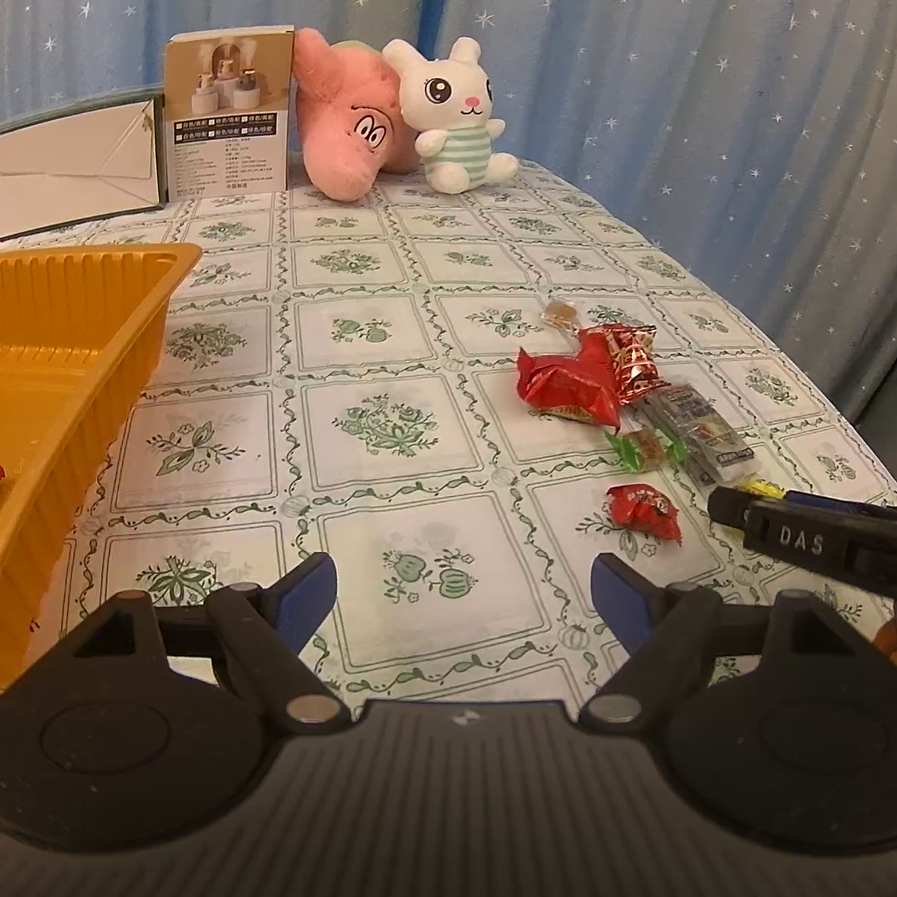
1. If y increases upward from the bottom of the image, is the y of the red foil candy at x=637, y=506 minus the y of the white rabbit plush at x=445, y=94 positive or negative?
Negative
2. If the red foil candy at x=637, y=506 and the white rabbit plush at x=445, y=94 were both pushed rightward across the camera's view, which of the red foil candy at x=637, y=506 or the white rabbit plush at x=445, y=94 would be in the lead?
The red foil candy
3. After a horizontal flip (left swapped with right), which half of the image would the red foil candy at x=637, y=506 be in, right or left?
Left
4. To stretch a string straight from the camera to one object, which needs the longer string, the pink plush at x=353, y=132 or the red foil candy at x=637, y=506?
The pink plush
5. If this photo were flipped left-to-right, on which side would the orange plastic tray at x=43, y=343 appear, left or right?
Right
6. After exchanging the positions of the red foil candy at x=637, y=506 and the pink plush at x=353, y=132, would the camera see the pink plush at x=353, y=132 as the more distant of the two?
No
